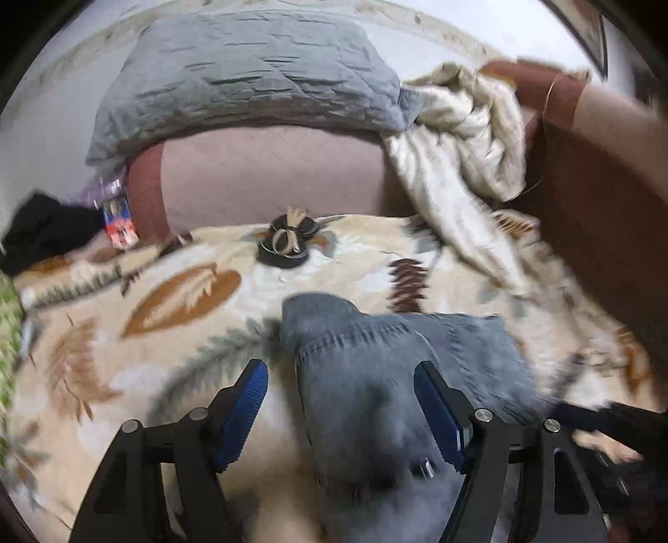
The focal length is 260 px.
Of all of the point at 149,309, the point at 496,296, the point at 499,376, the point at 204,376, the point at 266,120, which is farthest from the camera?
the point at 266,120

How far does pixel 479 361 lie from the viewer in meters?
0.197

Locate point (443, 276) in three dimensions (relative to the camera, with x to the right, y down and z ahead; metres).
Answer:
(0.156, -0.026, 0.354)

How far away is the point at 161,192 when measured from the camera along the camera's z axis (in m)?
0.350

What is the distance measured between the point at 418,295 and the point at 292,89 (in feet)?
1.258

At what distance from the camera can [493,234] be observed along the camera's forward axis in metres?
0.413

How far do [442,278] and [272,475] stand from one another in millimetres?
323

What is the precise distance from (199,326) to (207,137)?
0.337m

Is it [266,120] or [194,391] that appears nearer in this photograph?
[194,391]

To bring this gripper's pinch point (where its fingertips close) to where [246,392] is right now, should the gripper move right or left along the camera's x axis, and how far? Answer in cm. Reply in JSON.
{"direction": "left", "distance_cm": 3.5}

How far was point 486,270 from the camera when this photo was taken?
361mm

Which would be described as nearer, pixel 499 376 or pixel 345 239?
pixel 499 376

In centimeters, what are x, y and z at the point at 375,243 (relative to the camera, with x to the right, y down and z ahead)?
(6.1, -8.1, 39.8)

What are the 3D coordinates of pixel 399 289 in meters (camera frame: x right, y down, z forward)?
(0.081, -0.007, 0.328)

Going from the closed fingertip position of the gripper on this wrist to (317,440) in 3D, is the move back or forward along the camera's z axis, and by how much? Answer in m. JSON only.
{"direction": "forward", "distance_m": 0.021}

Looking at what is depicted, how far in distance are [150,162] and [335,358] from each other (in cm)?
46.8

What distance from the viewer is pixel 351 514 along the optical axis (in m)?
0.113

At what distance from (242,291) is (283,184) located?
221 mm

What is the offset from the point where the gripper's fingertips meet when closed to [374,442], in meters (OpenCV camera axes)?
(0.022, 0.055, 0.005)

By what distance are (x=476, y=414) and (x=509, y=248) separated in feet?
1.454

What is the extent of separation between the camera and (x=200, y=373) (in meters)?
0.217

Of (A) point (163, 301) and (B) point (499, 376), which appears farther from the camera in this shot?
(A) point (163, 301)

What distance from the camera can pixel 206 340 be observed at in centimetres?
24.5

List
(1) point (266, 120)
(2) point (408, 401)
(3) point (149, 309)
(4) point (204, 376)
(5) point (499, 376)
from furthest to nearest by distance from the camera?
1. (1) point (266, 120)
2. (3) point (149, 309)
3. (4) point (204, 376)
4. (5) point (499, 376)
5. (2) point (408, 401)

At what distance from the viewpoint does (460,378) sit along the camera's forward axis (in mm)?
182

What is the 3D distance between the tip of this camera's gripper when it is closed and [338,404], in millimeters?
48

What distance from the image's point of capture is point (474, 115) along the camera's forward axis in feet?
1.362
